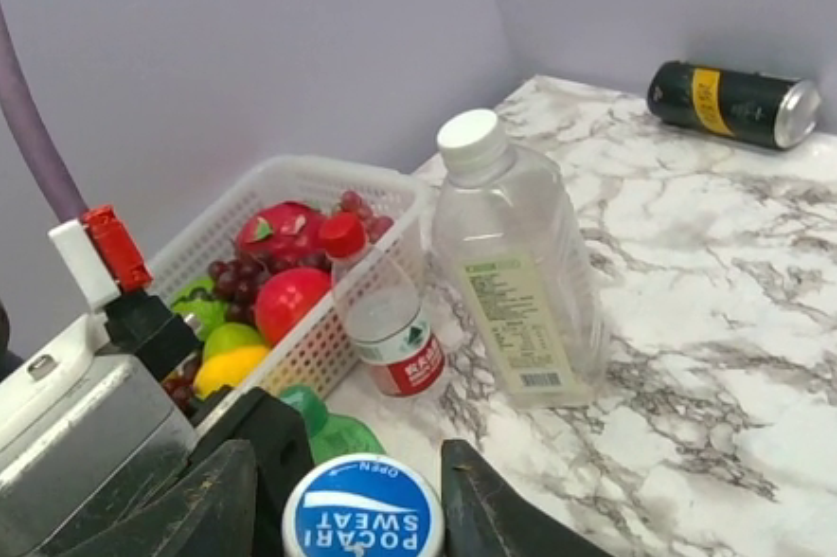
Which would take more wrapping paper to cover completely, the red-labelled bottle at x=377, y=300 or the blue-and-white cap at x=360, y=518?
the red-labelled bottle

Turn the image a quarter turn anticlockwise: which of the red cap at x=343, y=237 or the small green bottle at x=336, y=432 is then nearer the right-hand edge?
the small green bottle

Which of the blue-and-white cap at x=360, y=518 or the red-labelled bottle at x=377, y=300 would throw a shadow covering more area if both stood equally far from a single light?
the red-labelled bottle

